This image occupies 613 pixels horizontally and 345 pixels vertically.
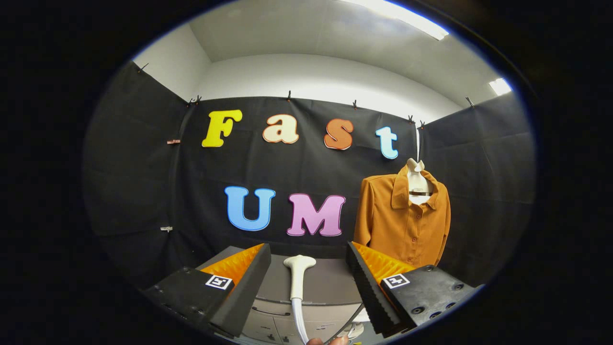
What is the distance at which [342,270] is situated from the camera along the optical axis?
478mm

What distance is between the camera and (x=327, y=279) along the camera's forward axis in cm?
41.7

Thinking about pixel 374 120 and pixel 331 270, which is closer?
pixel 331 270

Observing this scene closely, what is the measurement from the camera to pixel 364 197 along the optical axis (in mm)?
482

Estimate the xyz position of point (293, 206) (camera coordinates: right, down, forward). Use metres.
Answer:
(-0.098, 0.196, 0.959)

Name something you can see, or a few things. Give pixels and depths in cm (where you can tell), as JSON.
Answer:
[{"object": "orange button-up shirt", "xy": [404, 220], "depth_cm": 43.6}, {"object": "pale hanger", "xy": [415, 179]}, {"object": "white hose", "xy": [299, 321]}]

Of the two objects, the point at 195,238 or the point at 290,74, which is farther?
the point at 290,74

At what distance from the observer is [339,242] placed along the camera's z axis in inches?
38.47

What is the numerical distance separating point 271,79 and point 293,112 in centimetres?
48.6

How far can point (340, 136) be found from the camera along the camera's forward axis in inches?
41.55

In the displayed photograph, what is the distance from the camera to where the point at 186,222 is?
818 millimetres

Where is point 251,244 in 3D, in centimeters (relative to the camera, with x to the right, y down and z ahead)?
(-37.4, 48.2, 88.2)

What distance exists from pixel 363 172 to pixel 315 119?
1.792 feet

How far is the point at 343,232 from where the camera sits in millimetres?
990

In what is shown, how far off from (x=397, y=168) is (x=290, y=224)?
0.924m

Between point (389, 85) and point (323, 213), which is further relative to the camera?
point (389, 85)

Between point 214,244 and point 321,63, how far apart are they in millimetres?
1994

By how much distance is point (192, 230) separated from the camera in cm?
82.1
